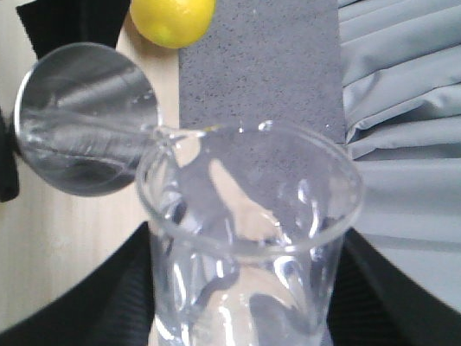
| the jigger depth from viewpoint (cm) | 14 |
| the jigger width estimate (cm) | 4 |
